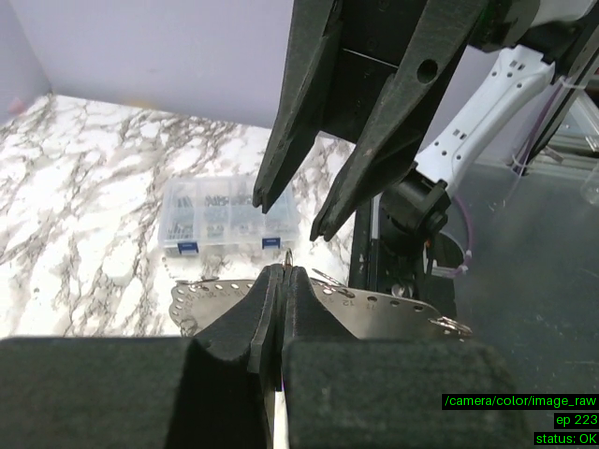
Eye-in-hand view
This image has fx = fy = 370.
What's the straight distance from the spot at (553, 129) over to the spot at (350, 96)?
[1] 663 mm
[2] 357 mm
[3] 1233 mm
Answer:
[1]
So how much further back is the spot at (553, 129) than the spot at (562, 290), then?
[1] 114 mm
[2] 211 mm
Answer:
[1]
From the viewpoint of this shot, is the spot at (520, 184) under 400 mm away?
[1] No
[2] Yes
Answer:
[1]
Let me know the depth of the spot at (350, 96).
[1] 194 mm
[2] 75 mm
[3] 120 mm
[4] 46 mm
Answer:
[1]
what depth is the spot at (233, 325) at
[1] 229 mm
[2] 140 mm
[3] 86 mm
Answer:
[3]
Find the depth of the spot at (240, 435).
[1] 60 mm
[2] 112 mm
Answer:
[1]
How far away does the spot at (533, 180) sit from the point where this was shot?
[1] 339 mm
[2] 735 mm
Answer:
[2]
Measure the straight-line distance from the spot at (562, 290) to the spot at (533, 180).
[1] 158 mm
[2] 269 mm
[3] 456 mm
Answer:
[2]
